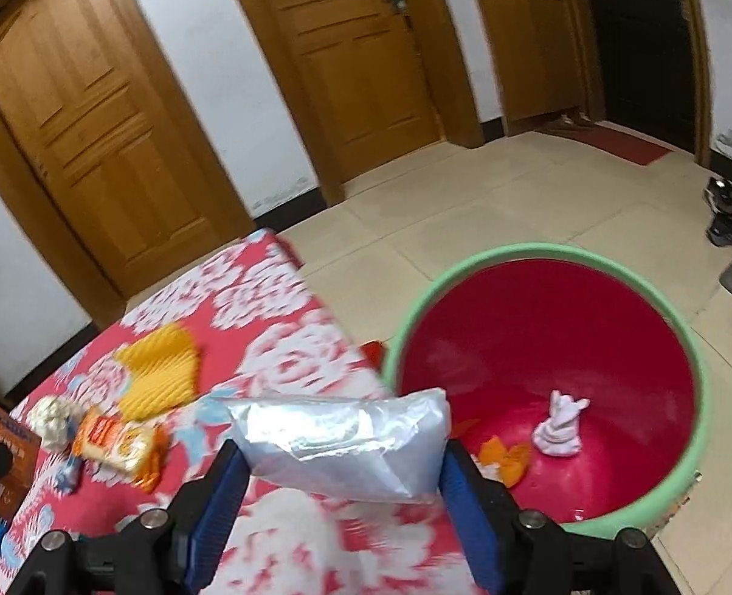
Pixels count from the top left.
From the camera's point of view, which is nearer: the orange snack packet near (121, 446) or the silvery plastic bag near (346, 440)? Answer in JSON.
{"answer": "silvery plastic bag"}

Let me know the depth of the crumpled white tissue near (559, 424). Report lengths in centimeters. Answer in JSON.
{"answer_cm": 37}

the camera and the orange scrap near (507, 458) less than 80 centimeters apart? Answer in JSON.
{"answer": true}

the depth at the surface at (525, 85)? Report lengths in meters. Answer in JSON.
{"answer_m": 1.83}

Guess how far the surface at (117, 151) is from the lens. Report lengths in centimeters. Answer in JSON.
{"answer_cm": 144}

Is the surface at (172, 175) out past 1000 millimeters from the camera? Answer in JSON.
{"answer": true}

